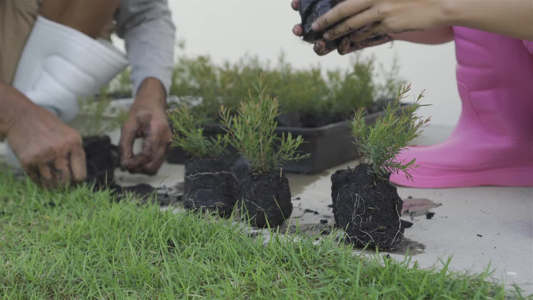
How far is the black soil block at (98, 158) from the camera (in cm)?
104.0
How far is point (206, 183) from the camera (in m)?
0.846
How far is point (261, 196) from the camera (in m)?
0.792
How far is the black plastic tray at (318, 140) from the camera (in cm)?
107.0
